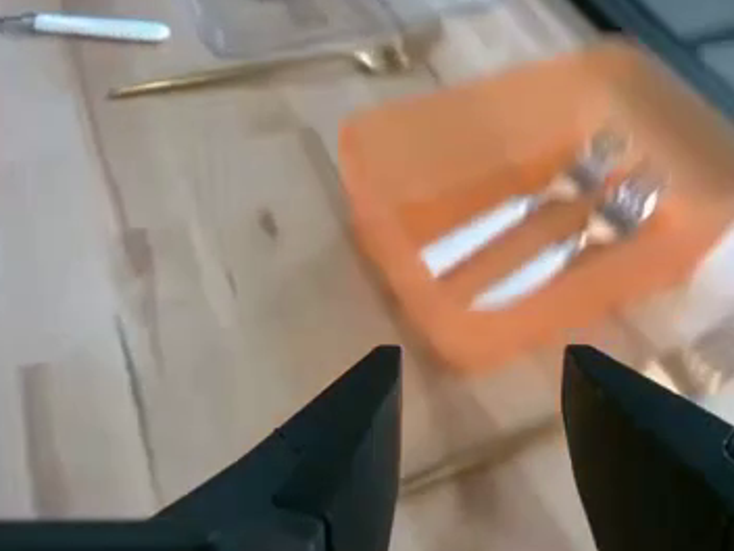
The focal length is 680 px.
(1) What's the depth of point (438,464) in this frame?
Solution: 290mm.
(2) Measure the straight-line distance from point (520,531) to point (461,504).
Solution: 26mm
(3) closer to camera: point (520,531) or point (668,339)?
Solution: Point (520,531) is closest.
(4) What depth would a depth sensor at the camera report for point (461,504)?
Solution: I'd say 281mm.
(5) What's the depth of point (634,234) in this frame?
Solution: 360mm or so.
